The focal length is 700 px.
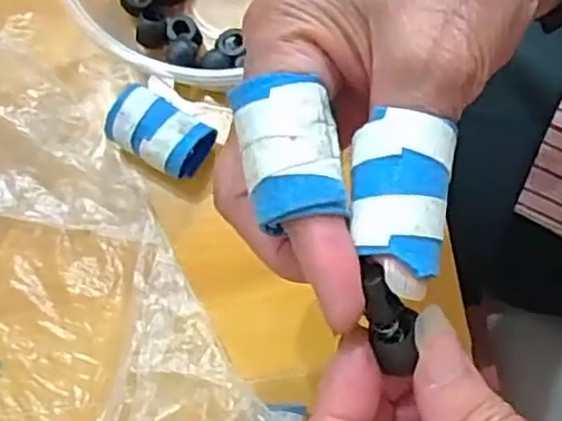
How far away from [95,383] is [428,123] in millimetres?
193

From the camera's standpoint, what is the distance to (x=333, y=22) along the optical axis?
0.179 m

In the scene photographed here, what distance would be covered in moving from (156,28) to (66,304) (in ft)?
0.426

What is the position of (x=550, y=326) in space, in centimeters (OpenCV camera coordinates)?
(15.5, 6.7, 40.2)

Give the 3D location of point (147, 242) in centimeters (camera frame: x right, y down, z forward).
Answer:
(-5.7, 1.4, 30.1)

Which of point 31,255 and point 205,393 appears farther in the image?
point 31,255

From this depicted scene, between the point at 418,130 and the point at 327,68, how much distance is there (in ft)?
0.094

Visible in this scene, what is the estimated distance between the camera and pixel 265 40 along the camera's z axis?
18.0 centimetres

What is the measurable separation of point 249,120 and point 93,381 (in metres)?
0.171

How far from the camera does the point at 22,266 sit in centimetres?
31.3

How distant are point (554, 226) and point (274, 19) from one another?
227 mm

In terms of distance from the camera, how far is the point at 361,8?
18.1 cm

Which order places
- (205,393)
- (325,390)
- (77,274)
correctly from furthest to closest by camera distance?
(77,274) > (205,393) > (325,390)

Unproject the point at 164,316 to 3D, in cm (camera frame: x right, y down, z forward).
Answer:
(-4.8, 4.4, 29.3)

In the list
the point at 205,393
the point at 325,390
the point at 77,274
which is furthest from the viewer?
the point at 77,274

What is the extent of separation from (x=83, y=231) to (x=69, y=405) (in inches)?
2.93

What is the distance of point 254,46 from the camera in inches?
7.20

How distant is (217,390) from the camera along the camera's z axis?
279 millimetres

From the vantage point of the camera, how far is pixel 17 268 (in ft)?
1.025

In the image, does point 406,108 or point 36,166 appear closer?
point 406,108

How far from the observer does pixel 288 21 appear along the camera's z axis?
179 millimetres

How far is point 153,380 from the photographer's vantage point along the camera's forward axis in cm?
28.5
